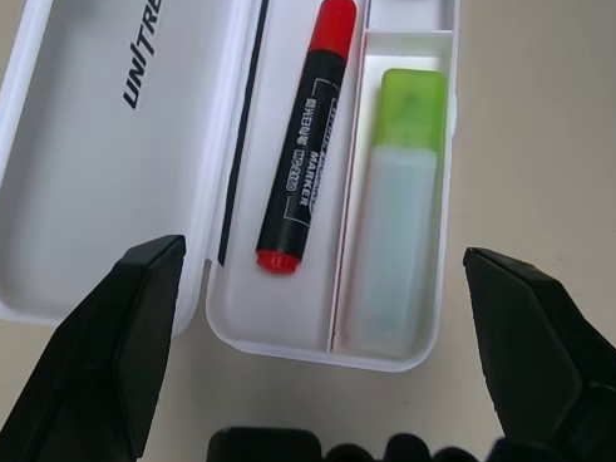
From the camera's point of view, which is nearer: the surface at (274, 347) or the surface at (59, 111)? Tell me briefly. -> That would be the surface at (59, 111).
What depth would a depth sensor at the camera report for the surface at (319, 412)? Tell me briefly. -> Approximately 7.2 inches.
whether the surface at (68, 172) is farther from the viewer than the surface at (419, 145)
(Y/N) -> N
